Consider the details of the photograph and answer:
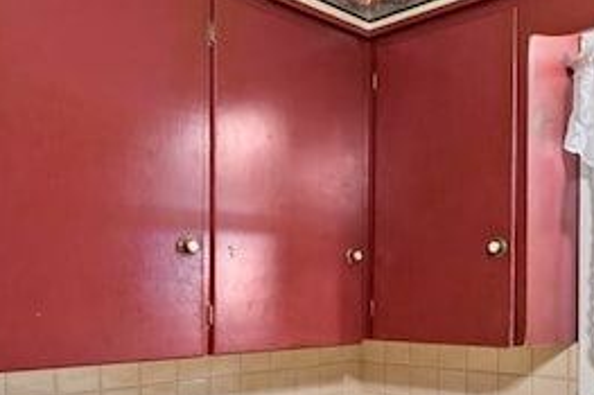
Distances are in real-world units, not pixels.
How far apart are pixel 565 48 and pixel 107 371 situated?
1.48 meters

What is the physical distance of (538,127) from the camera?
165cm

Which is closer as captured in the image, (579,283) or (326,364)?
(579,283)

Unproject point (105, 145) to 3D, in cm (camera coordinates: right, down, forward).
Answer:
(-38, -9, 137)

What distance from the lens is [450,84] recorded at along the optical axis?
1734 mm

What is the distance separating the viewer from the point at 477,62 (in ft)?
5.52

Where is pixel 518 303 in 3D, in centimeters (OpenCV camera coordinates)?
(56, 27, 154)

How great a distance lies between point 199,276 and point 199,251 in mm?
56

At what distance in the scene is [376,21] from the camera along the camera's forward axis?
6.39 feet

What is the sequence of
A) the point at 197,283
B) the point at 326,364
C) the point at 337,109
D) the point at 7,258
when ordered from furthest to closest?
the point at 326,364
the point at 337,109
the point at 197,283
the point at 7,258

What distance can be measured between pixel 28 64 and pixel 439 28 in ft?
3.37

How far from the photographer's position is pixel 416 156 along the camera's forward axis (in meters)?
1.78

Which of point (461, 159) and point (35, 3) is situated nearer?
point (35, 3)

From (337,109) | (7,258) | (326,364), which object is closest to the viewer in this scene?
(7,258)

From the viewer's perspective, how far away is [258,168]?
1627mm

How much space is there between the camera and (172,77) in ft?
4.90

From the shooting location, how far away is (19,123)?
4.18ft

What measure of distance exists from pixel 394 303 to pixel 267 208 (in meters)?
0.46

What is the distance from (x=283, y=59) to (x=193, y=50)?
0.27 metres

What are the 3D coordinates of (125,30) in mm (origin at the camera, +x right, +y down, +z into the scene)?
(-340, -329, 1432)

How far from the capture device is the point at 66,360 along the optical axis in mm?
1272

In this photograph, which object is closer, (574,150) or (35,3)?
(35,3)

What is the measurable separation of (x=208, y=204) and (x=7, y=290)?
464 millimetres
